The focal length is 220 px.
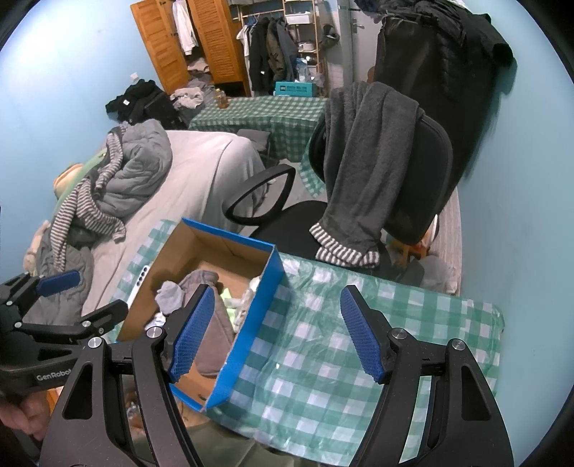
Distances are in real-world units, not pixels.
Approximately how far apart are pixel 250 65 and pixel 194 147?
3.975ft

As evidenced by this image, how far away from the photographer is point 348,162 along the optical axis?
1.976 ft

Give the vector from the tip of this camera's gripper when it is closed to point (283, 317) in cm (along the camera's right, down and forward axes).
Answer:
(1.0, 12.8, 28.2)

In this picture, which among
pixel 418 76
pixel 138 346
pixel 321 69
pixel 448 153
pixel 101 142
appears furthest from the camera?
pixel 321 69

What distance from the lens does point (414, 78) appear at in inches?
22.11

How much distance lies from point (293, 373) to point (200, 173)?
40.53 inches

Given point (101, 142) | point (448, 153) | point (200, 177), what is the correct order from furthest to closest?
point (101, 142) > point (200, 177) > point (448, 153)

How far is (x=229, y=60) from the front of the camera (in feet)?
5.67

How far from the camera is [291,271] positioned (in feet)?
1.51

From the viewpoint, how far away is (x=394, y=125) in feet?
1.46

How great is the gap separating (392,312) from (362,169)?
15.61 inches

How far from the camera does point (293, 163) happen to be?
169.1 centimetres

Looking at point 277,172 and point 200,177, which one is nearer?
point 277,172

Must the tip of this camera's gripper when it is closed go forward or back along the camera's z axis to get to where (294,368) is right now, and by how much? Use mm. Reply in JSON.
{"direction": "forward", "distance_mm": 223}

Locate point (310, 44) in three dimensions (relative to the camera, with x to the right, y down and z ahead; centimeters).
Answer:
(31.3, -178.1, 151.1)

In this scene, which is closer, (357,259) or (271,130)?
(357,259)

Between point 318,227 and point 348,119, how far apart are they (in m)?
0.37

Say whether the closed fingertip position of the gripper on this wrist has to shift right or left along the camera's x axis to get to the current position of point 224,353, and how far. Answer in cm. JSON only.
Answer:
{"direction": "left", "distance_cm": 9.8}

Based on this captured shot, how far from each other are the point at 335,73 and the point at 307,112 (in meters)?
1.03

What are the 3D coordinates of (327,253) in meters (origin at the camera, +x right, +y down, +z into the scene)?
(0.160, 0.065, 0.701)

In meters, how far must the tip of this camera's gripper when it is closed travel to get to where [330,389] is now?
0.32

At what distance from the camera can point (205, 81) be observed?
2018mm

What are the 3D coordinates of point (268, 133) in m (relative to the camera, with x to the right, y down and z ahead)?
(-0.070, -0.731, 1.513)

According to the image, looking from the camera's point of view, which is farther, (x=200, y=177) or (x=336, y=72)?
(x=336, y=72)

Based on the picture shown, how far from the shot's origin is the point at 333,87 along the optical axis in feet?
6.59

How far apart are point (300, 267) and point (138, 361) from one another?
41.3 centimetres

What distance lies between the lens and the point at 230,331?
37.9 cm
